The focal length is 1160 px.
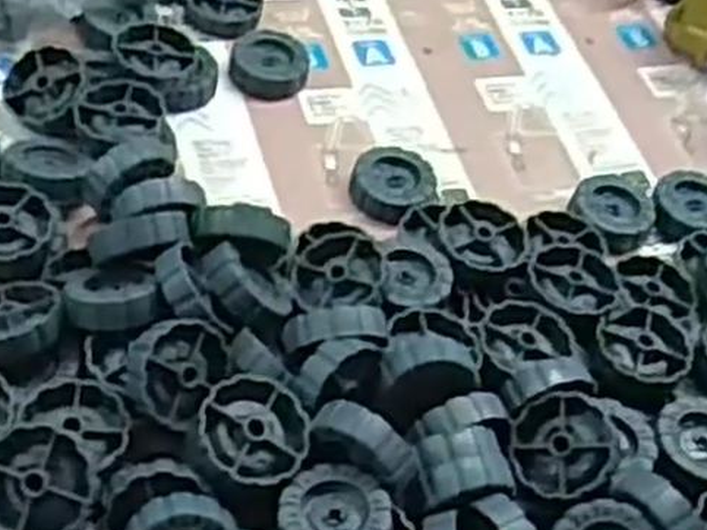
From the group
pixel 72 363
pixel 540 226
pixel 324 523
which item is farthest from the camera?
pixel 540 226

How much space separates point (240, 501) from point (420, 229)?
0.561 ft

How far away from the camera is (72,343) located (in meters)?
0.435

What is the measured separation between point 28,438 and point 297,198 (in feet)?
0.624

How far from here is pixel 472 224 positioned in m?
0.502

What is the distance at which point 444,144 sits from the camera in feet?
1.861

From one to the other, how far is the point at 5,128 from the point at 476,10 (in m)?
0.267

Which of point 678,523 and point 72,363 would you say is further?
point 72,363

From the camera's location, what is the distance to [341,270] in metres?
0.464

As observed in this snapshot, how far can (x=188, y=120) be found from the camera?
55.1cm

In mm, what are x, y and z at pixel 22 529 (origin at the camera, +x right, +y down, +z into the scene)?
(-110, 88, 380)

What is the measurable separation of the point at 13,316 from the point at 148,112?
13.0 centimetres

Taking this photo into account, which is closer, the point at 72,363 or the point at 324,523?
the point at 324,523

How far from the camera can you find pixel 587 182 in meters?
0.554

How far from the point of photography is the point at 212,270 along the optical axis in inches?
17.44

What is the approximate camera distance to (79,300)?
42.7 centimetres

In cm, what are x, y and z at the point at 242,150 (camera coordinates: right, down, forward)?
(-5.2, -5.4, 54.5)

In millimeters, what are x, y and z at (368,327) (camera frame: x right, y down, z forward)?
(5, 23, 426)

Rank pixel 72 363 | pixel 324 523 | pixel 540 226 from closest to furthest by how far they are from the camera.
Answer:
pixel 324 523 → pixel 72 363 → pixel 540 226

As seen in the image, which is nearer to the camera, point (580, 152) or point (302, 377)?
point (302, 377)

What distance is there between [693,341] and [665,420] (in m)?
0.044

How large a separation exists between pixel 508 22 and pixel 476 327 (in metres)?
0.238

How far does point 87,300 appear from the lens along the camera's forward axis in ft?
1.396
